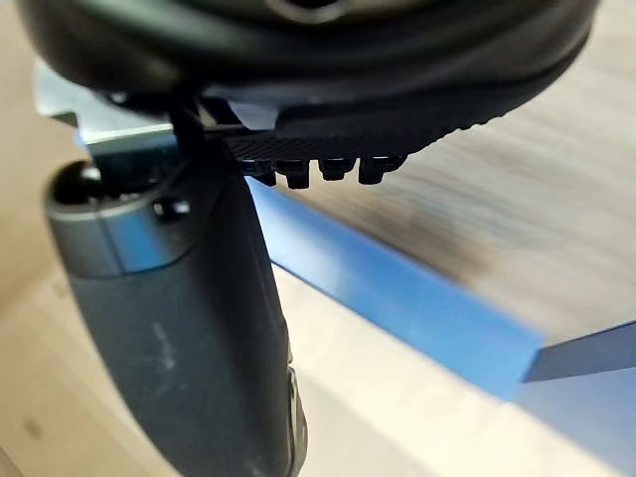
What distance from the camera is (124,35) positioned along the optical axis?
3.9cm

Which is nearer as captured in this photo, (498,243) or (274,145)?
(274,145)

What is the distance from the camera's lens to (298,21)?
4.1cm

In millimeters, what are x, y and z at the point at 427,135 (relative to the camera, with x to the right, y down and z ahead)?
(22, -23, 65)

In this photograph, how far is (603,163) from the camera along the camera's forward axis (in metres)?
0.123

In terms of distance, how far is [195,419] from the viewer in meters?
0.062

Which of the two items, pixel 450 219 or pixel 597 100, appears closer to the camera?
pixel 597 100

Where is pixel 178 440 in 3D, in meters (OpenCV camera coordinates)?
(-0.031, 0.042, 0.064)

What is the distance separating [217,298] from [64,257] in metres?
0.024

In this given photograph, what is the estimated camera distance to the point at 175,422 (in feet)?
0.203

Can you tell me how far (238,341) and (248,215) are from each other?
0.084ft

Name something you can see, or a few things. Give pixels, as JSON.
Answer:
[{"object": "blue folder", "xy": [397, 298]}]

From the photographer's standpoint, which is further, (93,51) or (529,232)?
(529,232)

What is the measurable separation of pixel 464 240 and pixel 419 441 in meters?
0.196

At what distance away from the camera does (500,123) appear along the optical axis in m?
0.136

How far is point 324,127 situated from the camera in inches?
2.27

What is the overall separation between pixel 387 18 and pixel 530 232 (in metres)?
0.172

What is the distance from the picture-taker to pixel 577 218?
14.8cm
